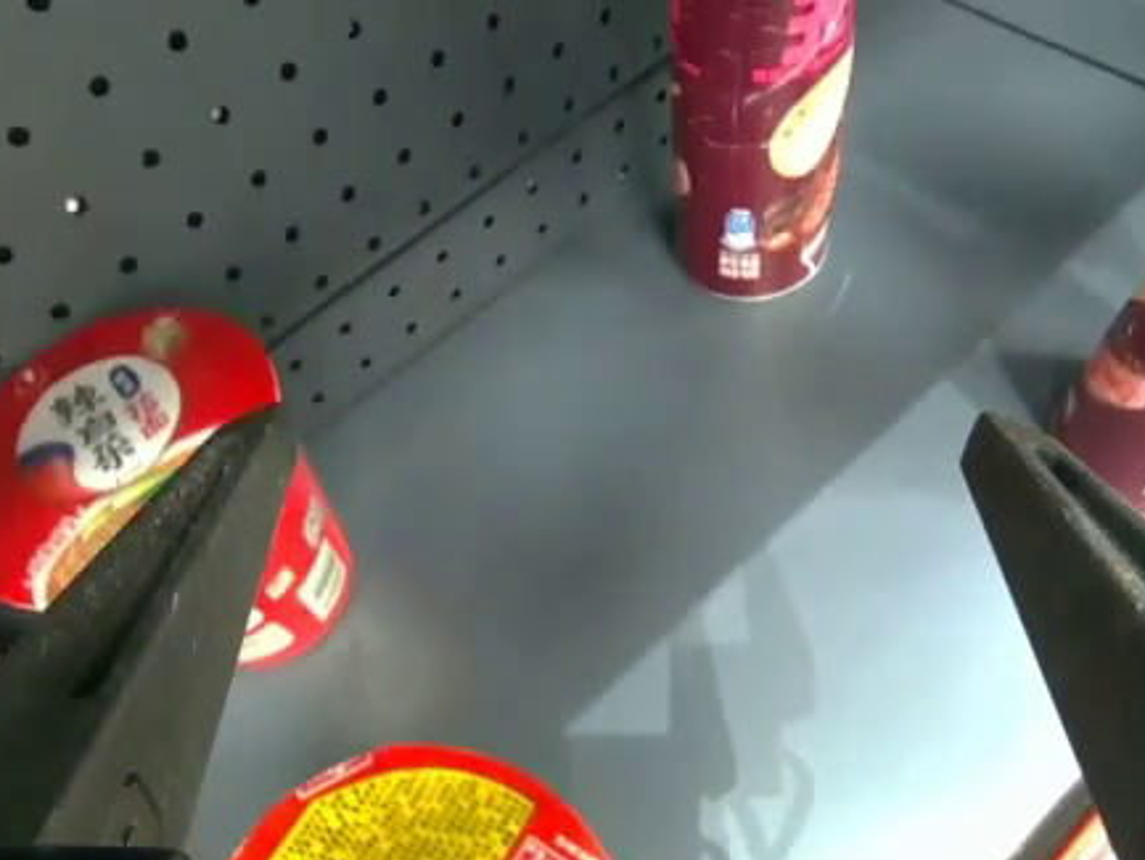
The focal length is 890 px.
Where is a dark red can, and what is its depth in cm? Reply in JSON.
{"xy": [762, 62], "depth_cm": 27.1}
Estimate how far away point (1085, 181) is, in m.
0.379
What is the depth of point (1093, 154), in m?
0.387
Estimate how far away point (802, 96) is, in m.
0.283
